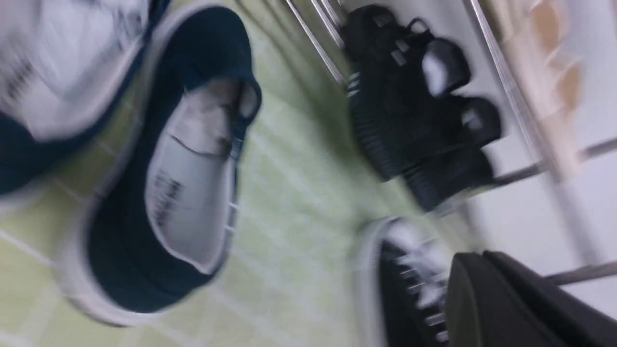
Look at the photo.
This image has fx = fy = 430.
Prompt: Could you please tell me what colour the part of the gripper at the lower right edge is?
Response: Dark, almost black.

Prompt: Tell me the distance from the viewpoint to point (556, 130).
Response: Roughly 21.7 in.

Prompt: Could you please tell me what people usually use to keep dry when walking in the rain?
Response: An umbrella or a raincoat.

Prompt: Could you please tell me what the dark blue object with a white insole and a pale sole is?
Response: It is a slip-on shoe.

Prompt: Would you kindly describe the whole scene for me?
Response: The photo shows several pieces of footwear resting on a pale green surface with a faint pattern of lighter lines. Black objects and pale rods or bars appear towards the top and right, and a dark part of the gripper shows at the lower right. Much of the picture is blurry, and the view is tilted.

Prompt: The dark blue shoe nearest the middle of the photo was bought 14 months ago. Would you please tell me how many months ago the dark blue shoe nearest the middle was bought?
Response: It was bought 14 months ago.

